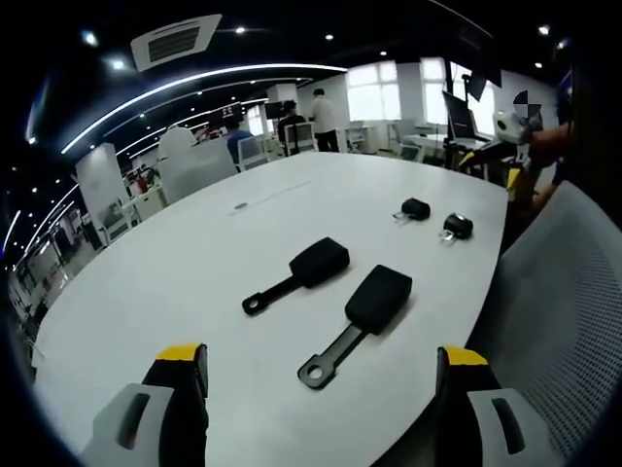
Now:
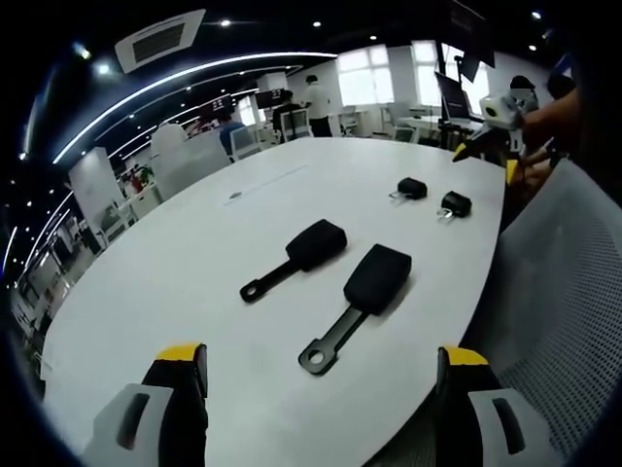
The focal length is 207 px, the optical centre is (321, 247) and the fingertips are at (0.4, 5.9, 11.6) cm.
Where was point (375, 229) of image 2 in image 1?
[378, 249]
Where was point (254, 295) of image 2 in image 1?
[256, 308]
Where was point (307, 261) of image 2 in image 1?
[310, 278]
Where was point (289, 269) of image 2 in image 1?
[291, 284]
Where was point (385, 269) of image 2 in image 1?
[386, 289]
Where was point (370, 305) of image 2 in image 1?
[370, 325]
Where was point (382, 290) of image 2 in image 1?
[382, 310]
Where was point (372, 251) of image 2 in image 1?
[374, 271]
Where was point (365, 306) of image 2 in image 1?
[365, 325]
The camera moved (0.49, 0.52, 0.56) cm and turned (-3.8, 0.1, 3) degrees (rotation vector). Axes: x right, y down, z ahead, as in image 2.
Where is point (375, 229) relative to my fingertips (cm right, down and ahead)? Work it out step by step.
In image 1: (378, 249)
Lens distortion: small
With the camera's turn undone = (378, 249) rotated by (3.8, -0.1, -3) degrees = (377, 232)
Shift in y = 232 - 229 = 3 px, too small to triangulate
Depth ~ 31.4 cm
Right of the camera ~ 8.5 cm
Down from the camera ~ -2.8 cm
Offset = (right, down, depth) - fingertips = (8.5, -2.8, 31.4) - (0.4, 5.9, 11.6) = (8.1, -8.7, 19.8) cm
If I closed now, would that point be between the fingertips? no
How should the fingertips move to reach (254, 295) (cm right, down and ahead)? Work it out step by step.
In image 1: (256, 308)
Lens distortion: small
With the camera's turn undone = (256, 308) rotated by (3.8, -0.1, -3) degrees = (260, 297)
Shift in x = 260 - 254 = 6 px, too small to triangulate
Depth ~ 24.2 cm
Right of the camera ~ -8.3 cm
Down from the camera ~ 5.9 cm
Offset = (right, down, depth) - fingertips = (-8.3, 5.9, 24.2) - (0.4, 5.9, 11.6) = (-8.7, 0.0, 12.6) cm
If I closed now, would that point be between the fingertips? no
